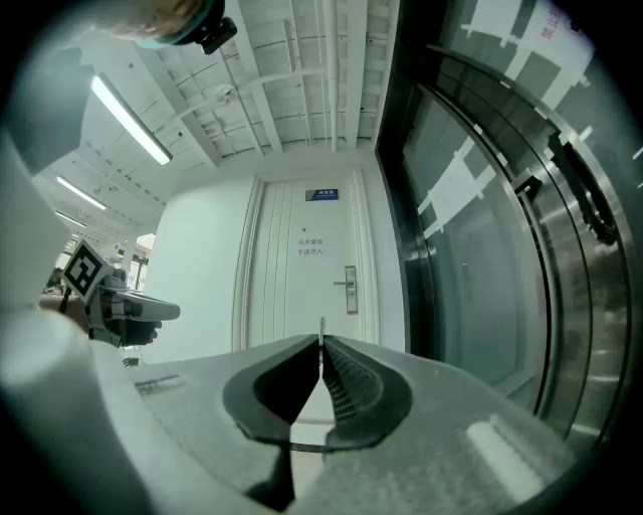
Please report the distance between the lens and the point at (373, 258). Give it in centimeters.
104.2 centimeters
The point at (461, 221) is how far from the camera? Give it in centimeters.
55.0 centimeters
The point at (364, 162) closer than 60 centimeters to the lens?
no
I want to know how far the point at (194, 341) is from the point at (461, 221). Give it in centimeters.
198.8 centimeters
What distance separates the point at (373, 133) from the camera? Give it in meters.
1.376 meters
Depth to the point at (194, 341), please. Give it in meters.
0.953 meters
